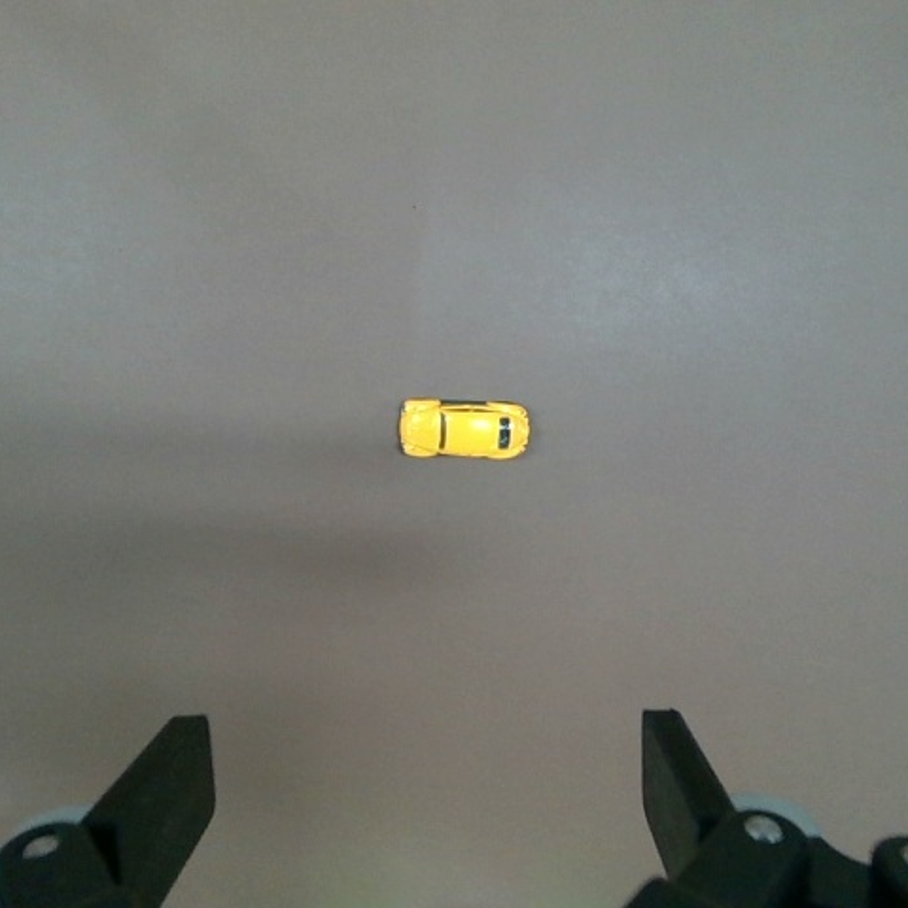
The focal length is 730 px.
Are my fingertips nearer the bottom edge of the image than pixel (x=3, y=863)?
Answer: no
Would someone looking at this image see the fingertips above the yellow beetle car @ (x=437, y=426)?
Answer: no
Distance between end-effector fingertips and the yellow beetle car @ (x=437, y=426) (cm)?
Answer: 42.4
